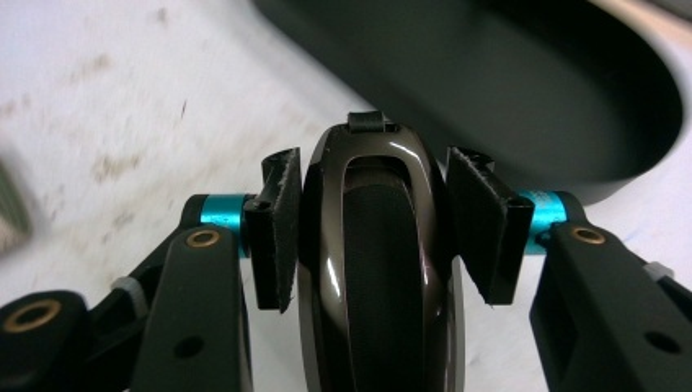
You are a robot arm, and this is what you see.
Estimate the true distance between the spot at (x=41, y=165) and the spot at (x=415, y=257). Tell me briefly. 186 mm or so.
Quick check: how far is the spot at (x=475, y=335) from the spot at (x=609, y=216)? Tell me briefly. Best guess: 101 mm.
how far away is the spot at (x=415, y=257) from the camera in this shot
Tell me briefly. Maybe 94 mm.
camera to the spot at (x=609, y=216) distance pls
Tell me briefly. It's 182 mm away.
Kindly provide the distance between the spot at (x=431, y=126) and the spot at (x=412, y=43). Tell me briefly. I get 91 mm.
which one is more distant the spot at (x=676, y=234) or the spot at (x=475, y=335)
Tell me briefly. My answer is the spot at (x=676, y=234).
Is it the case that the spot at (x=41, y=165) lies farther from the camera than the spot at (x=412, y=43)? Nope.
